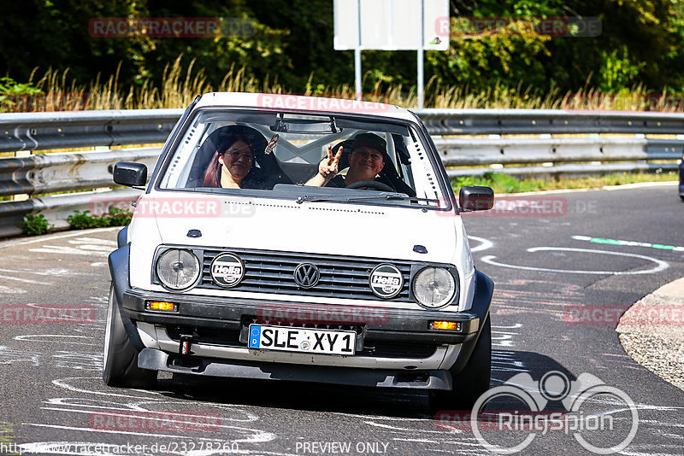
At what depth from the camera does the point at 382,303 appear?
35.2 ft

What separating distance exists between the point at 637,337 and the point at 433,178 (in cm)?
404

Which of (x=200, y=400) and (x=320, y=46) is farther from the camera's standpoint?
(x=320, y=46)

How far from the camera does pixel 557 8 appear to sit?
77437 mm

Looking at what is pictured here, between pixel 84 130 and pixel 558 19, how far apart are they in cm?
5107

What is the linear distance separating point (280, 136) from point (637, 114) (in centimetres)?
3182

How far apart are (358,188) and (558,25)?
62825mm

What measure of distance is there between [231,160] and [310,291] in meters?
2.26

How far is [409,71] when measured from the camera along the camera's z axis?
221 feet

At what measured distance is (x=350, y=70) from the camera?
61187 millimetres

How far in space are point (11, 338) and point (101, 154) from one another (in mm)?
11606

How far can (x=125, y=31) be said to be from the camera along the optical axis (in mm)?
47750

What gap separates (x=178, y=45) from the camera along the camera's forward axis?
52.4m

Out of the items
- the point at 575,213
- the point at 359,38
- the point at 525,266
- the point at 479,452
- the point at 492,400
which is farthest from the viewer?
the point at 359,38

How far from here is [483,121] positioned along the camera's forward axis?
1501 inches

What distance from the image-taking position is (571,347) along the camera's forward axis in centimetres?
1555

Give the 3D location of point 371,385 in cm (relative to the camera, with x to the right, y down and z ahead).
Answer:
(14, 75, 1084)

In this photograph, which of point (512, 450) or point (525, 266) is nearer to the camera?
point (512, 450)

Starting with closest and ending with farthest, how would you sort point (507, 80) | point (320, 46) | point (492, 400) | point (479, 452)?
point (479, 452), point (492, 400), point (320, 46), point (507, 80)

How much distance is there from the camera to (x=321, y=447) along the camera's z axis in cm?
969

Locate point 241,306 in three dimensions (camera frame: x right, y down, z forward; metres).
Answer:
(-0.46, 0.36, 10.55)

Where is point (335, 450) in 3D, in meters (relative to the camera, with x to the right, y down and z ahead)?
(-0.03, 0.94, 9.67)
